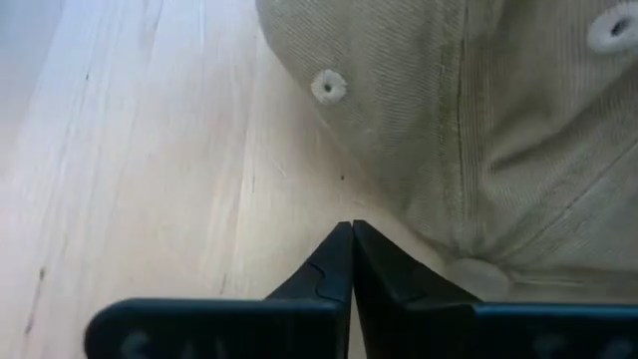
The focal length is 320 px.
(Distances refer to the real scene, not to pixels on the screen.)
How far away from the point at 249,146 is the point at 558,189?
3.40 inches

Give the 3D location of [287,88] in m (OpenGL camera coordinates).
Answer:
(-0.012, 0.033, -0.112)

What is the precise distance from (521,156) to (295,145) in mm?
64

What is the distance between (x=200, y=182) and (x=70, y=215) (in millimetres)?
43

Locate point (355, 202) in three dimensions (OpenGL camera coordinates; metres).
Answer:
(0.010, -0.006, -0.099)

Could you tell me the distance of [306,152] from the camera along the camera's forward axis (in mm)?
105

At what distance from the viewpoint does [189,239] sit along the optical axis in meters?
0.097

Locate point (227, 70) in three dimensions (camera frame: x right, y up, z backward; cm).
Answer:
(-3.4, 4.1, -11.5)

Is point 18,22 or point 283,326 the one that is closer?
point 283,326

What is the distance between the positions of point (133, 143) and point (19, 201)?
0.132 ft

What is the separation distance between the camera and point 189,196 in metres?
0.101

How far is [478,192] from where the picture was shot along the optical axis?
86mm

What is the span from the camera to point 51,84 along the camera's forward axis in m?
0.118

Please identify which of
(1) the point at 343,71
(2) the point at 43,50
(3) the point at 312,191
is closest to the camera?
(1) the point at 343,71

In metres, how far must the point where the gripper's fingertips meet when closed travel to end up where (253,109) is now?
0.056

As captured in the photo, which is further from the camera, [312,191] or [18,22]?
[18,22]

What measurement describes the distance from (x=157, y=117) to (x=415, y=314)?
4.05 inches

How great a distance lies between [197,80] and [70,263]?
0.234 ft

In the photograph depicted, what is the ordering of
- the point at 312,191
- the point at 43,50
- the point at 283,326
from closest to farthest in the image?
the point at 283,326 → the point at 312,191 → the point at 43,50

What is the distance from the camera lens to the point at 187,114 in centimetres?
11.1

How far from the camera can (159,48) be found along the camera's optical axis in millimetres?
120

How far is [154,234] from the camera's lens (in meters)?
0.098

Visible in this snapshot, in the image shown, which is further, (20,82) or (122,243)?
(20,82)

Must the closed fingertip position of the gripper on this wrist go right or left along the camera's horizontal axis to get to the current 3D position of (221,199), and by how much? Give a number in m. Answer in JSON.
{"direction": "left", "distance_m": 0.041}

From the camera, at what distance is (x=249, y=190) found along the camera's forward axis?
0.332 feet

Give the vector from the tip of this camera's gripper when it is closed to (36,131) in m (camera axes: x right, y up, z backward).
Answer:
(-0.110, 0.037, -0.002)
